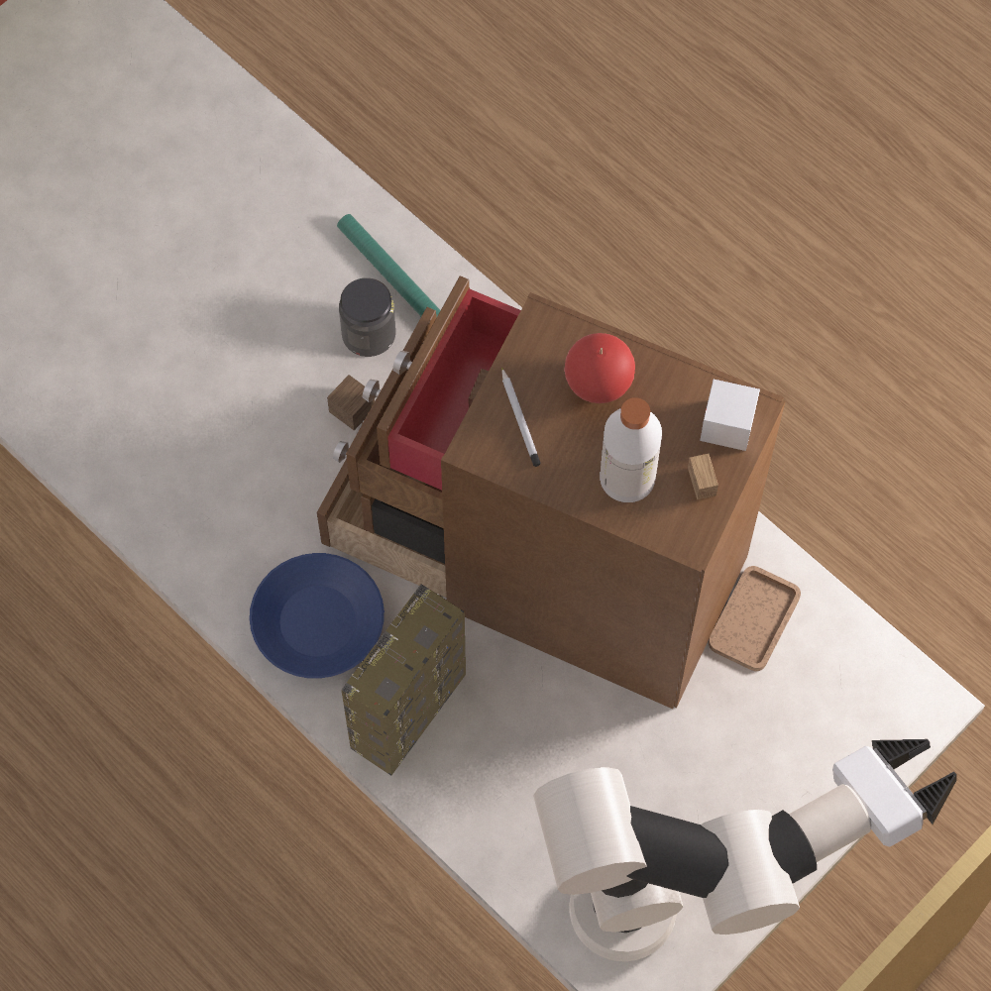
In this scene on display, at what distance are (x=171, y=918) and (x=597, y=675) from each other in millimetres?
969

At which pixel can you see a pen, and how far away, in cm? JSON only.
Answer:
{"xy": [520, 419], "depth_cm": 270.5}

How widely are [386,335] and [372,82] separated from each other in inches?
47.80

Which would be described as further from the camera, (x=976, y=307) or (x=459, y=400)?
(x=976, y=307)

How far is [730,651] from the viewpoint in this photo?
10.025 ft

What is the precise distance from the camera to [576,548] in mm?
2738

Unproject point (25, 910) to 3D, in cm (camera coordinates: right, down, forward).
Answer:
(-69.6, 61.4, 369.9)

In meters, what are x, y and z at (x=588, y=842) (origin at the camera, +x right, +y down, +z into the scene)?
(0.094, 0.354, 2.547)

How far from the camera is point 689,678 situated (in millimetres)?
3034

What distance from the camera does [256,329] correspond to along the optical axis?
10.664 feet

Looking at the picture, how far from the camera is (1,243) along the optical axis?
3303 mm

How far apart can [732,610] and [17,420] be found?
0.94m

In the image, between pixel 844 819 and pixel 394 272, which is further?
pixel 394 272

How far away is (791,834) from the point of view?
2614 millimetres

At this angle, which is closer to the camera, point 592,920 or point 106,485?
point 592,920

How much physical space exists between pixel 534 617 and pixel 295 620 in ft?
1.01

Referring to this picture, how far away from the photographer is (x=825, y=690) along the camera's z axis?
9.999 ft

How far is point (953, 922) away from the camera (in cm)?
315.0

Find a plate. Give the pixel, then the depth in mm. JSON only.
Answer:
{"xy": [316, 615], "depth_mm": 3082}
